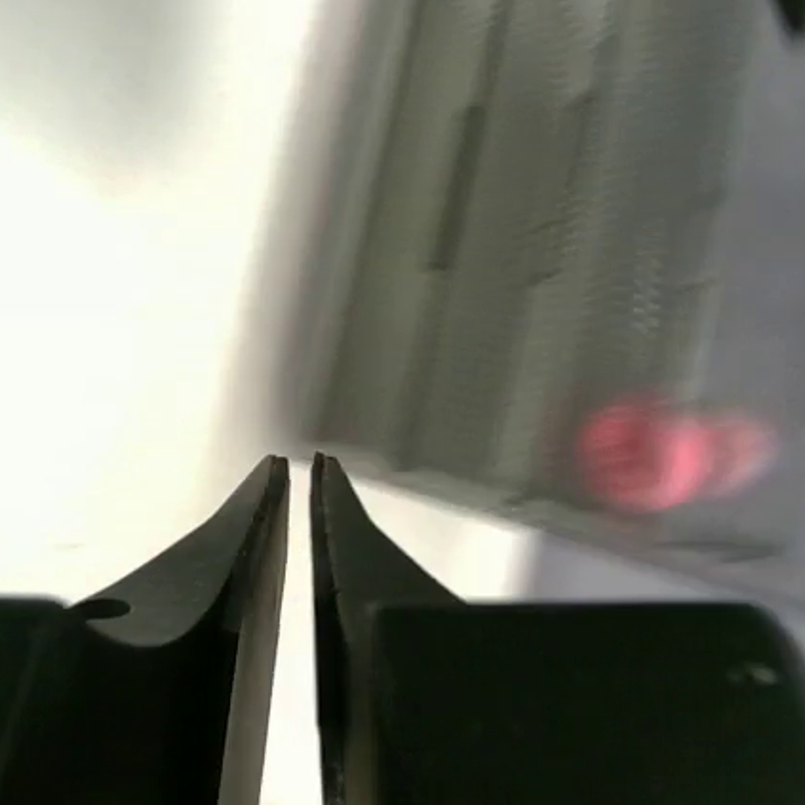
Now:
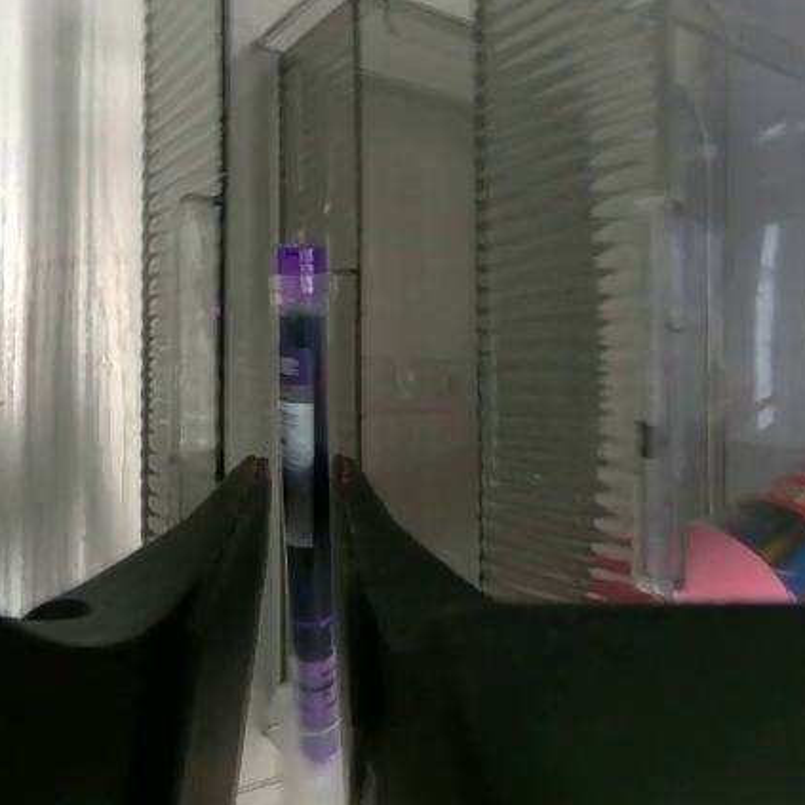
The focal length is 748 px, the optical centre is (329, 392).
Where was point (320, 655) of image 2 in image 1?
moved
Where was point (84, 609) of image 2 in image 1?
on the gripper
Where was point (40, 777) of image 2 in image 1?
on the gripper
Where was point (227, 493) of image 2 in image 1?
on the gripper
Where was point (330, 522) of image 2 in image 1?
on the gripper
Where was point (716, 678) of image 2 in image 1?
on the gripper
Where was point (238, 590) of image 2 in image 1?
on the gripper
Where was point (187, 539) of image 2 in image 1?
on the gripper
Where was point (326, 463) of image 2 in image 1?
on the gripper
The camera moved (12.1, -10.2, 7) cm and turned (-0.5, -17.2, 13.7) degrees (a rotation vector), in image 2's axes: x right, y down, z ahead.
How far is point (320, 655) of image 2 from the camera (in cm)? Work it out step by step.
Match in image 1: it moved, so can't triangulate
Estimated depth ~ 13.5 cm
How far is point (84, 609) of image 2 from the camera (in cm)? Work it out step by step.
Match in image 1: it moves with the camera, so can't triangulate
Estimated depth ~ 7.5 cm
